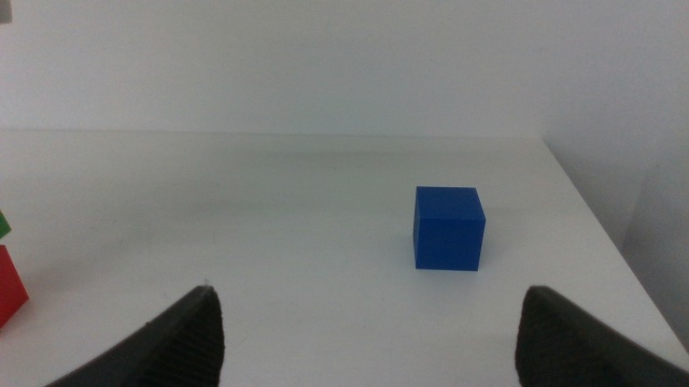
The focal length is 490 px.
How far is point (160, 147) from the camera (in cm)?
59.6
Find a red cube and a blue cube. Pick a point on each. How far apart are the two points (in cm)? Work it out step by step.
Red cube: pixel (13, 291), depth ≈ 34.6 cm
Blue cube: pixel (448, 211), depth ≈ 37.1 cm
Difference across the image ≈ 31.9 cm
Depth difference = 37.1 − 34.6 = 2.5 cm
Straight-line distance = √(difference across the image² + depth difference²) = √(31.9² + 2.5²) = 32.0 cm
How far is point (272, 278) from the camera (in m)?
0.389
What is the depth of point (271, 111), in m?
0.636
